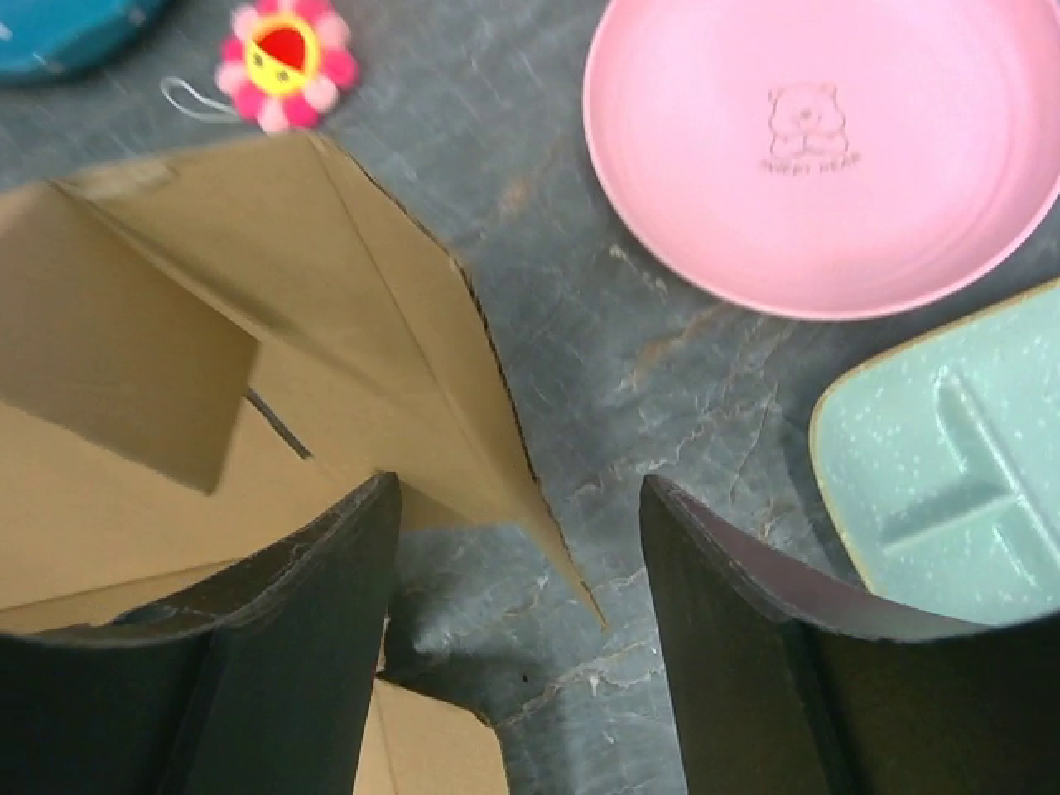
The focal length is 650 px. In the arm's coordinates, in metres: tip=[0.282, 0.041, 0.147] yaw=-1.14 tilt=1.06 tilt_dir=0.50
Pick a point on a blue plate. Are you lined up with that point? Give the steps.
Blue plate: pixel (936, 438)
Where the gripper would land, going straight down: (564, 505)
Error right in the image ≈ 0.150 m
Error up in the image ≈ 0.023 m
Image right, in the arm's axes = (cos(yaw), sin(yaw)) = (cos(-1.14), sin(-1.14)) = (0.418, -0.909)
Image up, in the arm's axes = (-sin(yaw), cos(yaw)) = (0.909, 0.418)
Move = error right × image right + error up × image up = 0.150 × (0.418, -0.909) + 0.023 × (0.909, 0.418) = (0.084, -0.127) m
New position = tip + move = (0.282, 0.041) + (0.084, -0.127) = (0.366, -0.086) m
Length of the move = √(0.084² + (-0.127)²) = 0.152 m
Lined up (within 0.02 m)? 0.152 ≥ 0.02, so no
